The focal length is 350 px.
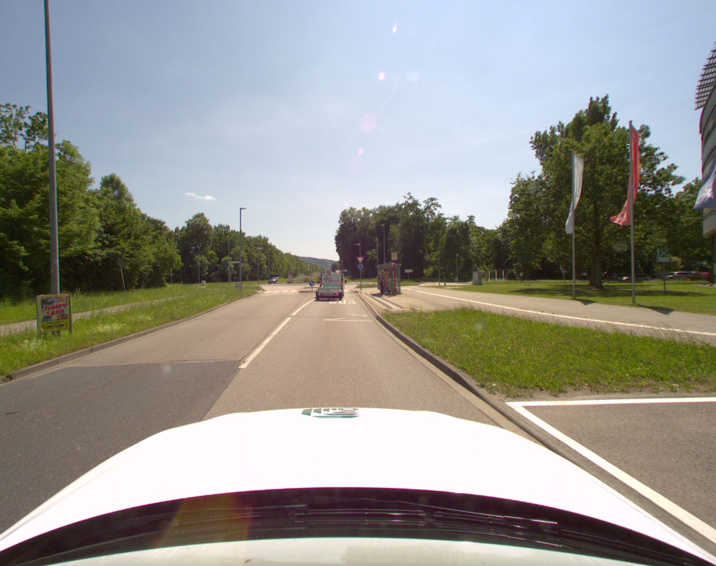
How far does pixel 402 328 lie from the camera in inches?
373

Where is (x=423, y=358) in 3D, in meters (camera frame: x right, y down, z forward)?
(1.17, 1.36, 6.55)

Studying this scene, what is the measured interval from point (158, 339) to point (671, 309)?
53.0ft

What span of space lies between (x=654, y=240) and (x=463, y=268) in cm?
3694

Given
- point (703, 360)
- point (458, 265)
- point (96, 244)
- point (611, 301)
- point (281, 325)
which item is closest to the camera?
point (703, 360)

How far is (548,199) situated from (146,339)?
86.9 ft

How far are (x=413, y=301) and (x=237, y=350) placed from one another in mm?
14128

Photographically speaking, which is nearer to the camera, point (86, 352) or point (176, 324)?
point (86, 352)

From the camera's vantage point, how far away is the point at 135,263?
27790mm

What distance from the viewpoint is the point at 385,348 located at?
25.0 feet

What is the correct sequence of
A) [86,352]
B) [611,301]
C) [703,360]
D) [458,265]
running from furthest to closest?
[458,265] > [611,301] > [86,352] > [703,360]

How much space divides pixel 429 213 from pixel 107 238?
66392 millimetres

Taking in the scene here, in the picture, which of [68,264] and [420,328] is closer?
[420,328]

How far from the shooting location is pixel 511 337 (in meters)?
7.36

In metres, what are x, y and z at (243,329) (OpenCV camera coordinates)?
(-3.57, 1.40, 10.48)

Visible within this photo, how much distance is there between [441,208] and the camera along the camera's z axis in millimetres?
81587

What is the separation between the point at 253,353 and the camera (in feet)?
22.6

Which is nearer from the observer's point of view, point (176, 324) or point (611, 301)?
point (176, 324)

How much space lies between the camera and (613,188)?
77.7ft

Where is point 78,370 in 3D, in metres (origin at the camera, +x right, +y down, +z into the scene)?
(-5.14, 1.59, 5.97)

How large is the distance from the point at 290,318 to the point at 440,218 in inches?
2843

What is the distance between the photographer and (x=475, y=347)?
6.64 m

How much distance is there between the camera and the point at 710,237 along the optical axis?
39.5 meters
